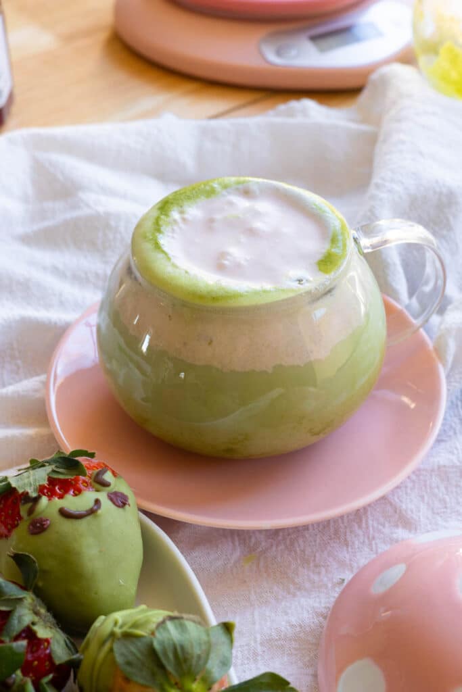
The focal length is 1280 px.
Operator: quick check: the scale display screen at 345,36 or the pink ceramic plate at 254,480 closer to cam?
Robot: the pink ceramic plate
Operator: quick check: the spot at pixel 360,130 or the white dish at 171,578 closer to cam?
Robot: the white dish at 171,578
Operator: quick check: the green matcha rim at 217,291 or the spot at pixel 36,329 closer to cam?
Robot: the green matcha rim at 217,291
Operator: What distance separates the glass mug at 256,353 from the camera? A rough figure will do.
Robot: 45 cm
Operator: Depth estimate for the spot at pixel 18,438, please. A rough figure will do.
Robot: 51 cm
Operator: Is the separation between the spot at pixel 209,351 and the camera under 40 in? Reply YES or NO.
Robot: YES
